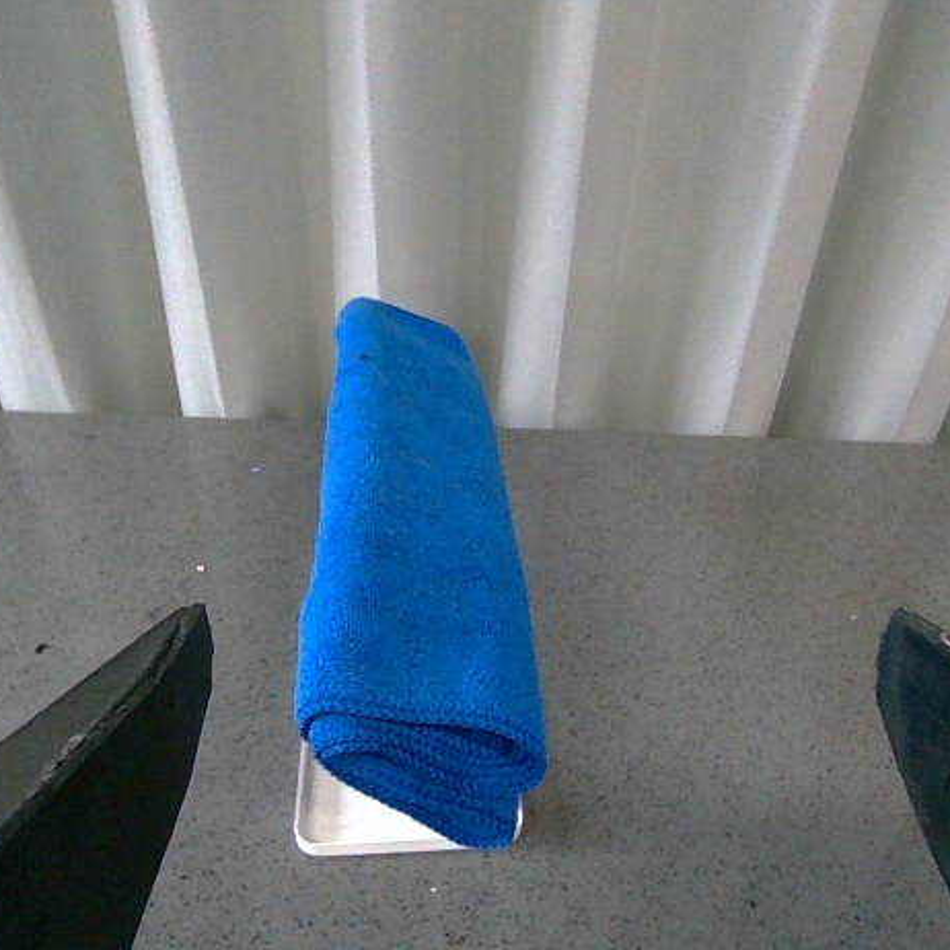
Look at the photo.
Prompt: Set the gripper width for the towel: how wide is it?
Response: It's about 94 millimetres across.

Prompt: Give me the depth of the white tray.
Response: Its depth is about 386 millimetres.

